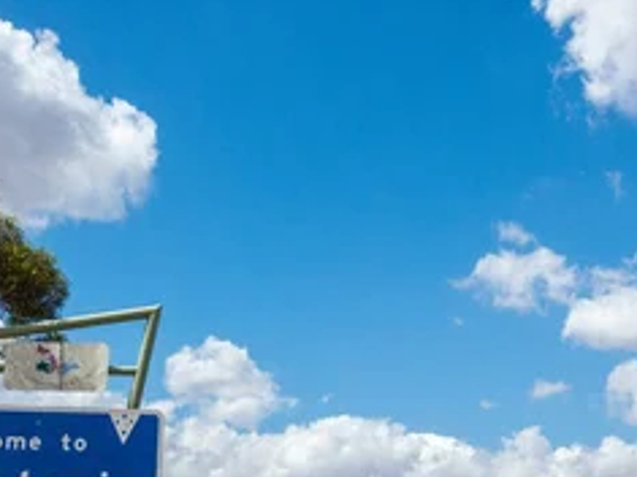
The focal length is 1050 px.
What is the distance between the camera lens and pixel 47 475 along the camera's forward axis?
9.10 m

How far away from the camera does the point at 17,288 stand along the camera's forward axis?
1319 centimetres

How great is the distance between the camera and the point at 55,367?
9492 millimetres

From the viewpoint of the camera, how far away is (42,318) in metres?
13.6

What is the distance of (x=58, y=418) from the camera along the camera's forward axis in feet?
30.4
